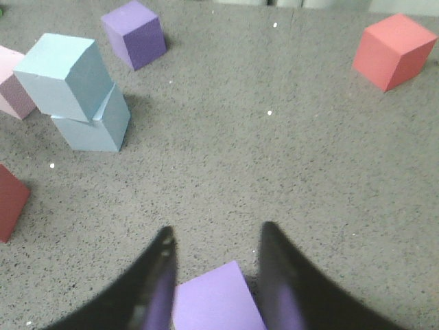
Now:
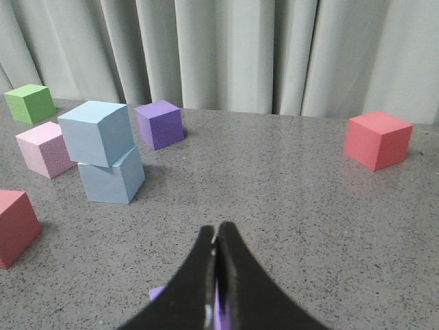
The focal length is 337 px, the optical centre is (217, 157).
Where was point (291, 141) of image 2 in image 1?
[292, 51]
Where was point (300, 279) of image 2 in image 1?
[307, 237]
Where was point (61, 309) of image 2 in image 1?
[74, 286]
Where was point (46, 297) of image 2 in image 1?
[56, 273]
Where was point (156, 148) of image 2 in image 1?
[135, 69]
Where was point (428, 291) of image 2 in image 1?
[430, 243]
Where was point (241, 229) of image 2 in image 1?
[243, 180]
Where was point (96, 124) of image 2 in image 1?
[64, 80]
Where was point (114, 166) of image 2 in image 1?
[95, 120]
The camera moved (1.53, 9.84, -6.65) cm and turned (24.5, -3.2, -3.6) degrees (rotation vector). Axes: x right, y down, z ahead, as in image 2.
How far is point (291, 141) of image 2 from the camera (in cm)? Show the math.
Same point in image 1: (292, 51)
Lens distortion: small
Without the rotation = (292, 51) rotated by (-24.5, 3.2, 3.6) degrees = (311, 204)
Disparity in y = 204 - 141 = 63 px
Pixels from centre = 204 - 157 = 47 px
Depth = (focal length * move down - pixels from centre * move ahead) / disparity = (337 * 9.84 - 47 * (-6.65)) / 63 = (3316.08 - (-312.55)) / 63 = 3628.63 / 63 = 57.6 cm
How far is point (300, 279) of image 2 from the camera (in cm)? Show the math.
Same point in image 1: (307, 237)
Lens distortion: small
Without the rotation = (307, 237) rotated by (-24.5, 3.2, 3.6) degrees = (340, 431)
Disparity in y = 431 - 279 = 152 px
Pixels from centre = 431 - 157 = 274 px
Depth = (focal length * move down - pixels from centre * move ahead) / disparity = (337 * 9.84 - 274 * (-6.65)) / 152 = (3316.08 - (-1822.1)) / 152 = 5138.18 / 152 = 33.8 cm
